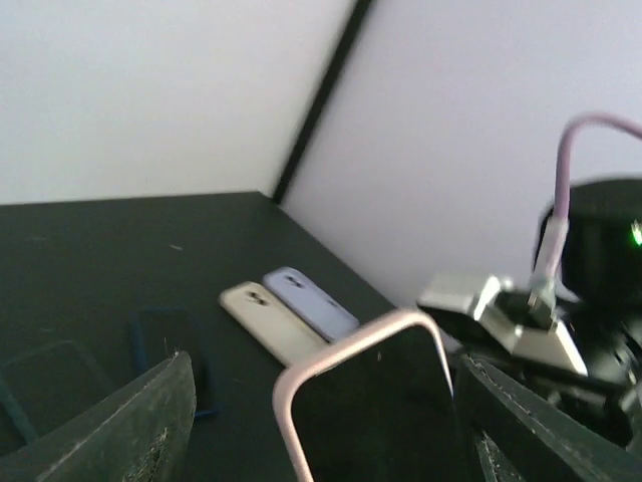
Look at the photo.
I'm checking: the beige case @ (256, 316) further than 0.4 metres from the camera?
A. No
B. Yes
B
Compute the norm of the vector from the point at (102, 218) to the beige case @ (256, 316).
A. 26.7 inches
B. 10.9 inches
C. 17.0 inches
B
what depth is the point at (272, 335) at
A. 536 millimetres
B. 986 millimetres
A
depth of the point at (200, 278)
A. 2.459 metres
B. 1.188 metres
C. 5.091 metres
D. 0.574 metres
D
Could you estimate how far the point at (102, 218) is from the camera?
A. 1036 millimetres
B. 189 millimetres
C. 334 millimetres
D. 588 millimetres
D
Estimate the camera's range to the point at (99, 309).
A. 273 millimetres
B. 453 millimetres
B
